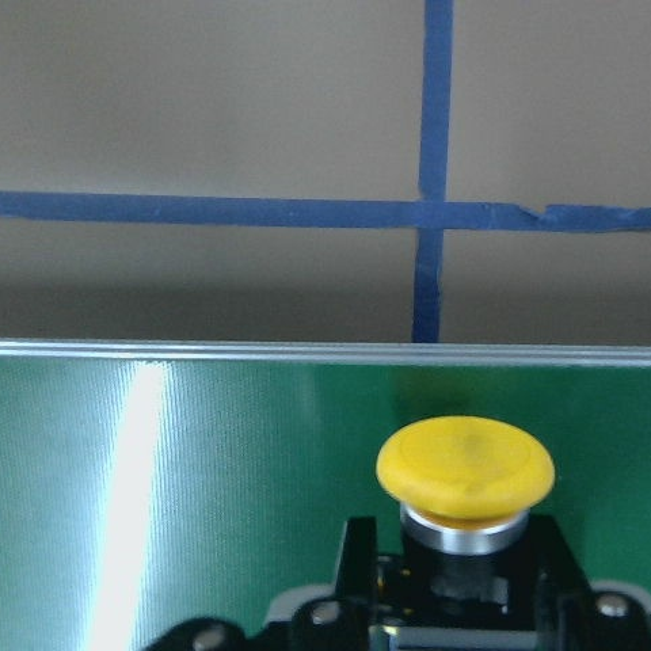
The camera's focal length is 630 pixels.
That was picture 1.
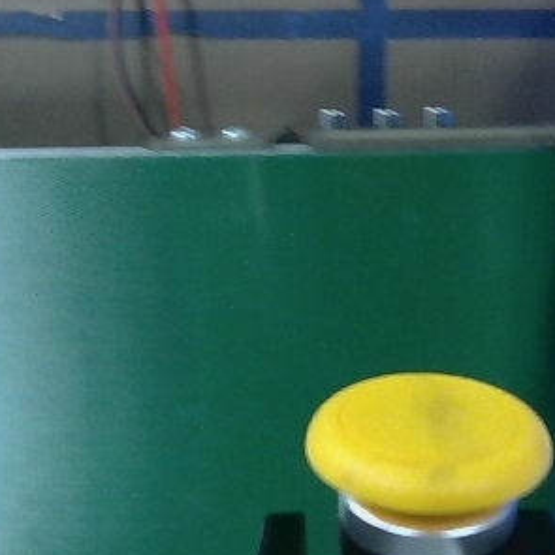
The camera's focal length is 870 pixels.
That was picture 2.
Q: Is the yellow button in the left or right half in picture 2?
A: Right
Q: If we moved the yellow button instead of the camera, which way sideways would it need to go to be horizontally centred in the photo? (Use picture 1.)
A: Left
